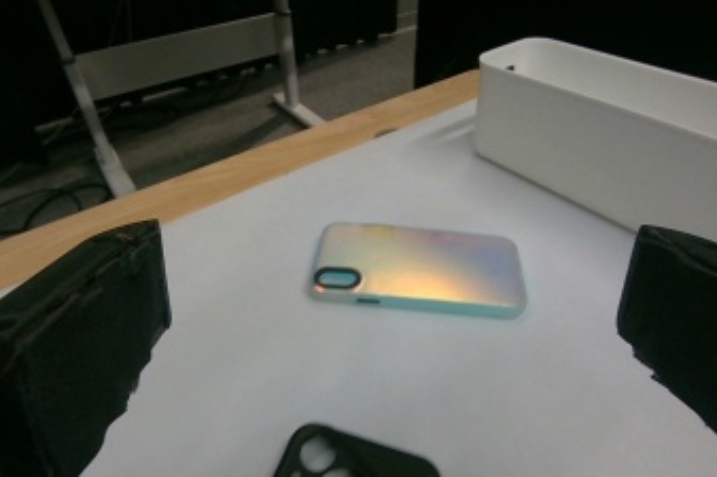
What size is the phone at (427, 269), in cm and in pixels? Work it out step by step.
Physical size ≈ 14.3 cm
Edge pixels: (317, 259), (522, 278)
Apparent size = √((522 - 317)² + (278 - 259)²) = 206 px
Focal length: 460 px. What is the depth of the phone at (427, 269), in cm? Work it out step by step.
Distance from the camera = focal length × physical size / apparent size = 460 × 14.3 / 206 = 31.9 cm
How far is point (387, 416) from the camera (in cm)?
25.0
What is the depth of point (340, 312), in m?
0.306
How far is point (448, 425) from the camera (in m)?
0.245
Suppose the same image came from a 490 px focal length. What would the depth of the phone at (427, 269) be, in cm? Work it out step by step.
Distance from the camera = focal length × physical size / apparent size = 490 × 14.3 / 206 = 34.0 cm
